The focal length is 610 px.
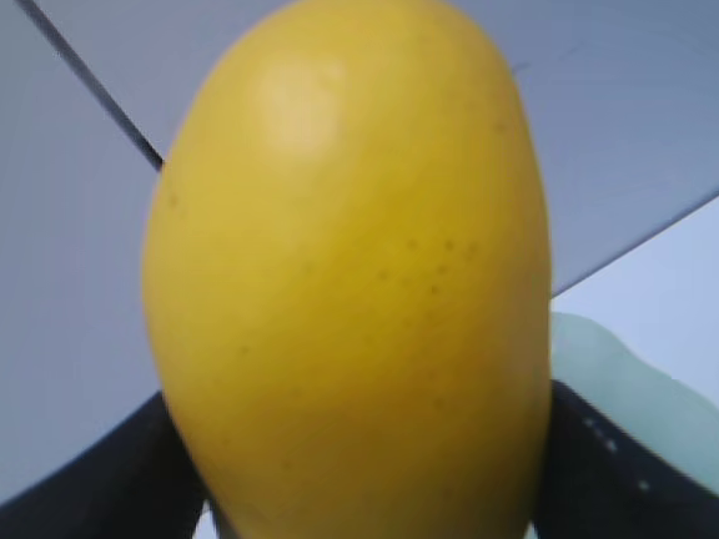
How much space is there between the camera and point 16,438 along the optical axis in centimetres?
28.4

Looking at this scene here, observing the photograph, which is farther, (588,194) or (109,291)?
(588,194)

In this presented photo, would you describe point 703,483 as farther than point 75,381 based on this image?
No

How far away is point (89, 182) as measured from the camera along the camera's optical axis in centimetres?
22.7

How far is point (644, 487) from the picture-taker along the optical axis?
0.08 meters

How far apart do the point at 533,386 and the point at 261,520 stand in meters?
0.04

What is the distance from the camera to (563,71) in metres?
0.29

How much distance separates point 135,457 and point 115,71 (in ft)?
0.53

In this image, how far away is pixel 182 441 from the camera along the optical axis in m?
0.10

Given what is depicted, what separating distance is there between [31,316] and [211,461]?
0.641 ft

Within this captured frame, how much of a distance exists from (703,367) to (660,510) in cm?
28.4

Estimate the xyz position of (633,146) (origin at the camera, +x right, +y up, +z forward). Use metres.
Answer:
(0.150, 0.067, 0.339)

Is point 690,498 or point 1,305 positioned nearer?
point 690,498

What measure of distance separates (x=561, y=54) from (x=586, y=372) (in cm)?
14.9

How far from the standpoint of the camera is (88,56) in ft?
0.67

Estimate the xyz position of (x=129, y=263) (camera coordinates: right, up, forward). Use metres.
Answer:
(-0.095, 0.002, 0.254)

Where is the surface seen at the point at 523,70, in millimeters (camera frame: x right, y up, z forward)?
(74, 90, 279)

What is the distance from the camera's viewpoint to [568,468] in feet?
0.32

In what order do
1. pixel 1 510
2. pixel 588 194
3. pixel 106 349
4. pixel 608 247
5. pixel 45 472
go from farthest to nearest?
1. pixel 608 247
2. pixel 588 194
3. pixel 45 472
4. pixel 106 349
5. pixel 1 510

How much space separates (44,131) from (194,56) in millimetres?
57

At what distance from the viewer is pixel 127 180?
0.23 m

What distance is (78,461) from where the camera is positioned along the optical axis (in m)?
0.09

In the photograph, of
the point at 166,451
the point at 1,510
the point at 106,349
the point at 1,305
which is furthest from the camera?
the point at 106,349
